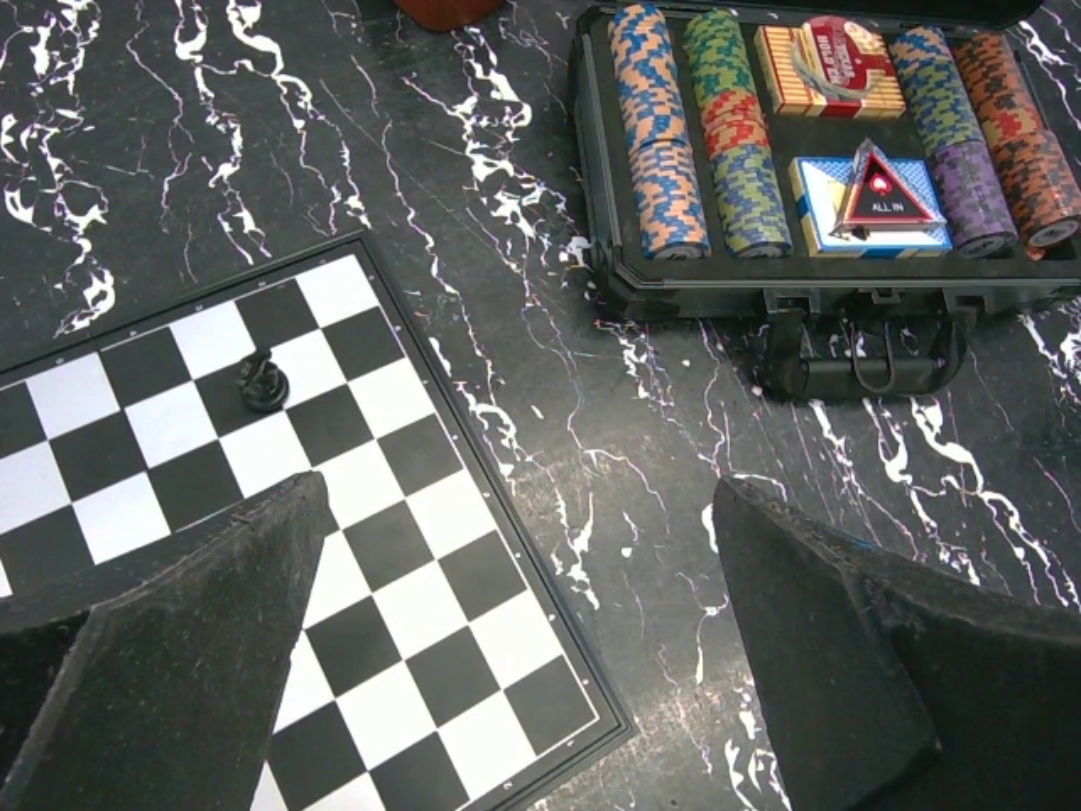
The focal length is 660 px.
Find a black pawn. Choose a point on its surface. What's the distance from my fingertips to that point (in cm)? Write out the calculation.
Where the fingertips would meet: at (519, 491), depth: about 14.9 cm
Black pawn: at (264, 384), depth: about 33.7 cm
Ahead = object depth - fingertip depth = 33.7 - 14.9 = 18.8 cm
Right of the fingertips: about -13.3 cm
Down from the fingertips: about -3.2 cm
Total distance = sqrt(ahead^2 + right^2 + down^2) = sqrt(18.8^2 + (-13.3)^2 + (-3.2)^2) = 23.3 cm
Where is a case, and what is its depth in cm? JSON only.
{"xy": [801, 294], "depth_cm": 38.6}
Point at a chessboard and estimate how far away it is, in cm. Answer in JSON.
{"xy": [448, 688], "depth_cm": 31.9}
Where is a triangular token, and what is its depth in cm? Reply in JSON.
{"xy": [880, 201], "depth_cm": 39.4}
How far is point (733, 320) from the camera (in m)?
0.433
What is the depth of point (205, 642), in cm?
9.3
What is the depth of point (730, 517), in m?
0.139
